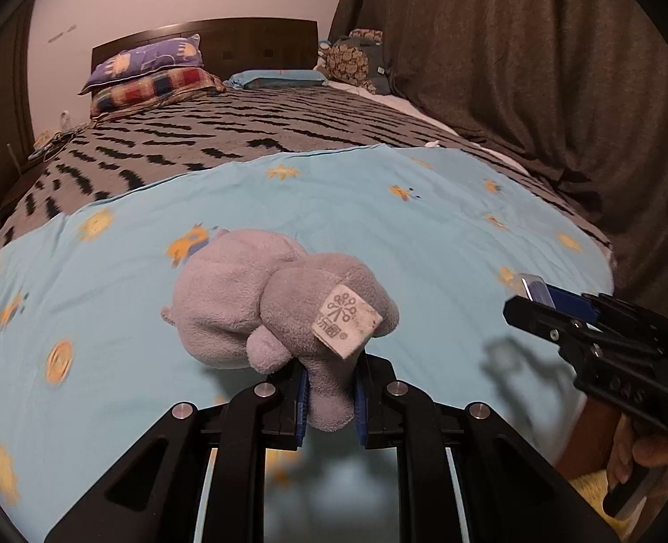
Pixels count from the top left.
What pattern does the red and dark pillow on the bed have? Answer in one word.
Plaid
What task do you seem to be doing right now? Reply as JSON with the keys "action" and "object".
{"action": "gripping and holding up", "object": "plush toy"}
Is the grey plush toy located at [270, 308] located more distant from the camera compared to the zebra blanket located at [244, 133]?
No.
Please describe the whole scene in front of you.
Your black gripper is holding a soft grey plush toy with a white tag above a light blue cloth with yellow and orange prints. Behind it is a bed with a dark headboard, a striped cover and several pillows, with a dark brown curtain to the right. A hand is holding another black gripper at the right edge.
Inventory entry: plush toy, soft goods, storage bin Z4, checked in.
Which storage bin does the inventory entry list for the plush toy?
The entry lists storage bin Z4.
